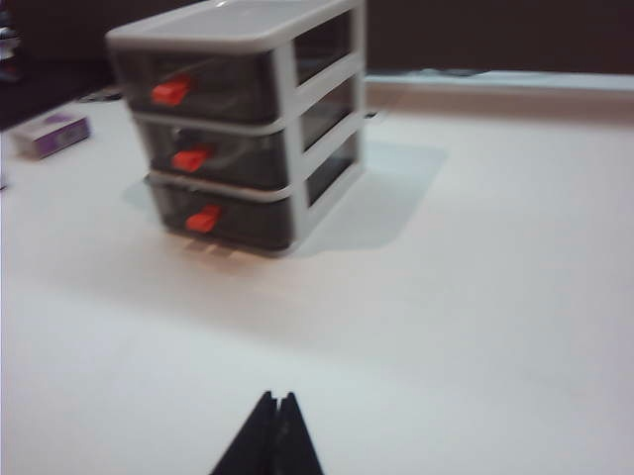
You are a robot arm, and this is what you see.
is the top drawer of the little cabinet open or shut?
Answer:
The top drawer is shut.
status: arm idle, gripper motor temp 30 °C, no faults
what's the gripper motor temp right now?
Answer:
30 °C
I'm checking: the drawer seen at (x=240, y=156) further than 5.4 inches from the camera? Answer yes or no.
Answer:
yes
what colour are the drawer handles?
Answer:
orange-red
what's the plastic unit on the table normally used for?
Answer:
storing small items
